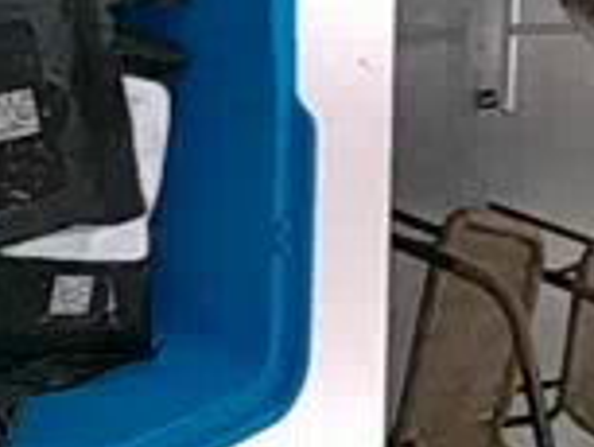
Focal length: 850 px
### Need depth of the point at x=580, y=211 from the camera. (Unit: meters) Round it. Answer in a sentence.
The distance between the lens and the point at x=580, y=211 is 3.03 m.

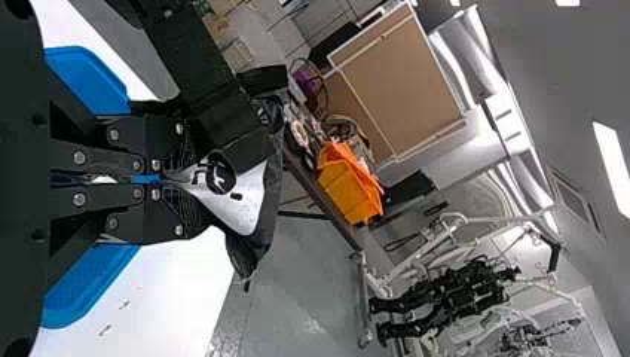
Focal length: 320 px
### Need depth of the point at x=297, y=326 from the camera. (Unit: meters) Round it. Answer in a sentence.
The distance between the lens and the point at x=297, y=326 is 2.00 m.

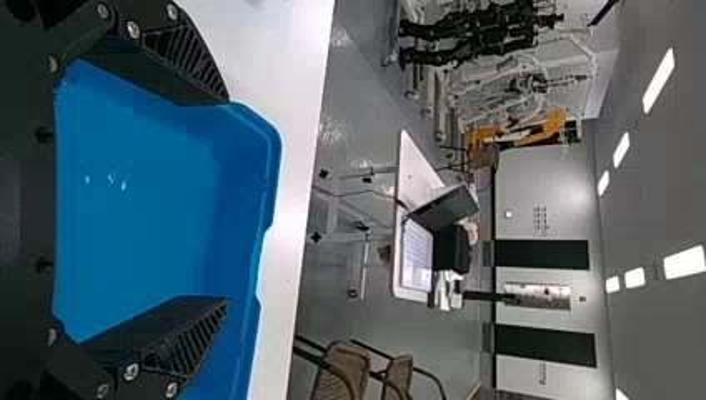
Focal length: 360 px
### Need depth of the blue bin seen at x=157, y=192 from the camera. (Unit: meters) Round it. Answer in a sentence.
The distance between the lens and the blue bin seen at x=157, y=192 is 0.37 m.

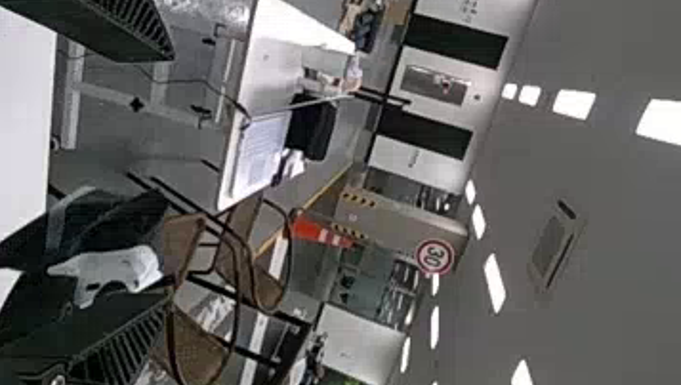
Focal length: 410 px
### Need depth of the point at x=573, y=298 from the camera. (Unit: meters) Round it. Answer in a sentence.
The distance between the lens and the point at x=573, y=298 is 3.39 m.

